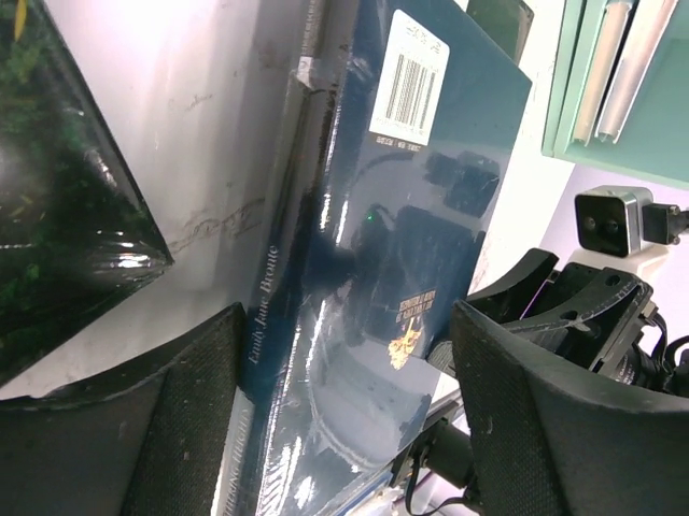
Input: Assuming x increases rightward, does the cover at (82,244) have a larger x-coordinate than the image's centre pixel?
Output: no
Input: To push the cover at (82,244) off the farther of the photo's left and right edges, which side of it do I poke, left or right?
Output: left
